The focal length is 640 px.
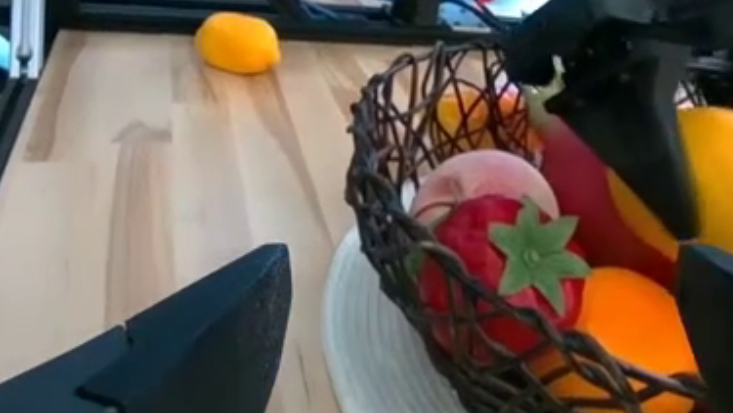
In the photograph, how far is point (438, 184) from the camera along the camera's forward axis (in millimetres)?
318

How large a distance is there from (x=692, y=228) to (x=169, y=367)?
0.224 metres

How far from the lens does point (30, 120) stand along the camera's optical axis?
1.540ft

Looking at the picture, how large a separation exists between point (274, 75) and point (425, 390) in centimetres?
37.0

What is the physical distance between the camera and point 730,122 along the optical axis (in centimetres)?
23.7

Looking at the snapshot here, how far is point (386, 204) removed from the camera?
0.254 m

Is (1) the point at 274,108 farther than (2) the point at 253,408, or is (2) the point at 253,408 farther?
(1) the point at 274,108

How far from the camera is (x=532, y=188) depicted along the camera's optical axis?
0.303 metres

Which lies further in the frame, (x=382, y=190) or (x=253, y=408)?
(x=382, y=190)

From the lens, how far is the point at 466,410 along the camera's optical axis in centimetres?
29.2

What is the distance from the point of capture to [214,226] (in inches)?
15.54

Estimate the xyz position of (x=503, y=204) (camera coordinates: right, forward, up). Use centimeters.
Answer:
(5.7, 26.1, 0.1)

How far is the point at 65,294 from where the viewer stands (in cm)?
33.3

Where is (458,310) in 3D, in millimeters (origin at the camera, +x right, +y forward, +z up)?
(34, 229, -37)

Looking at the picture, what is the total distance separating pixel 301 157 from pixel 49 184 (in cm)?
16.1

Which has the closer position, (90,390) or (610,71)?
(90,390)

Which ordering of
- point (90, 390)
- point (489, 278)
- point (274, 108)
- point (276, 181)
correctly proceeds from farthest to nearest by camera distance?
point (274, 108)
point (276, 181)
point (489, 278)
point (90, 390)

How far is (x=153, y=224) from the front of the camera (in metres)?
0.389

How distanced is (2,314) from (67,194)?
103 mm

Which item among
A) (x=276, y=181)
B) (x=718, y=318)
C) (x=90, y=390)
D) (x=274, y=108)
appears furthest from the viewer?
(x=274, y=108)

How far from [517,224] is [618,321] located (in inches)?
2.41

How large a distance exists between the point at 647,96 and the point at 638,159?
2.6 cm

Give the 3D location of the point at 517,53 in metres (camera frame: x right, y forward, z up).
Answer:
(0.065, 0.265, 0.066)
